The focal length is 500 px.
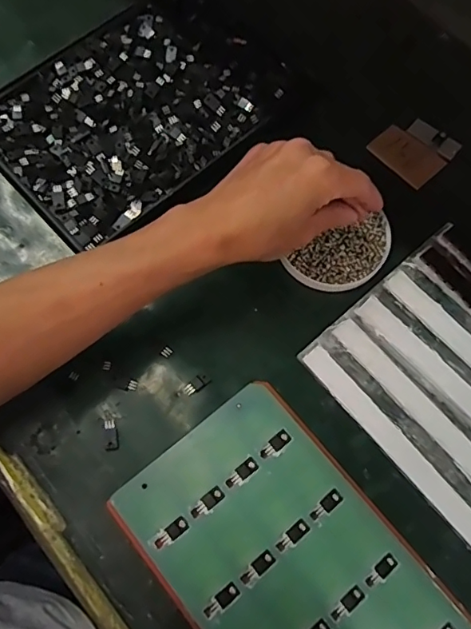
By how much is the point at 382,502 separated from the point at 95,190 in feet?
1.168

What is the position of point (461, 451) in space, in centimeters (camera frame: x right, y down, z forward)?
(17.6, 10.8, 39.0)

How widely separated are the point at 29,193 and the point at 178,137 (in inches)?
5.72

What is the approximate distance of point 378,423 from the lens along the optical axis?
0.394 meters

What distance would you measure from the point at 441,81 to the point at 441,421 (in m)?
0.470

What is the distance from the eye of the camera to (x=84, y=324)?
340 millimetres

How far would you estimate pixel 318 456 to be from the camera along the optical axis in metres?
0.366

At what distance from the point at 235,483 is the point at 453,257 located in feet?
0.906

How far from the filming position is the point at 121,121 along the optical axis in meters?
0.484

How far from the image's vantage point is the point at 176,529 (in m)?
0.343

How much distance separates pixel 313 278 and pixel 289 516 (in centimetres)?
19.8

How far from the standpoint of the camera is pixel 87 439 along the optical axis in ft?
1.271

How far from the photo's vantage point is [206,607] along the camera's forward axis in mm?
325

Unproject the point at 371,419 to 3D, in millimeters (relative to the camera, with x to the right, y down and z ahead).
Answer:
(108, 84, 396)

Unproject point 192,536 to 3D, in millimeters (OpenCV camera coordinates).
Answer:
(-30, 155, 341)

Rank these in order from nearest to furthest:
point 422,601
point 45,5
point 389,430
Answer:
point 422,601 < point 389,430 < point 45,5

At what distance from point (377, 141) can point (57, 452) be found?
40.7cm

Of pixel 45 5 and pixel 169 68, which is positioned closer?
pixel 169 68

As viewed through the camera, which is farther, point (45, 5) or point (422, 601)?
point (45, 5)

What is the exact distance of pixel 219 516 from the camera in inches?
13.63

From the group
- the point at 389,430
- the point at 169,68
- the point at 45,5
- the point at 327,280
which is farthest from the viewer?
the point at 45,5

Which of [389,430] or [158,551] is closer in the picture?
[158,551]

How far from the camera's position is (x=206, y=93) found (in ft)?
1.637
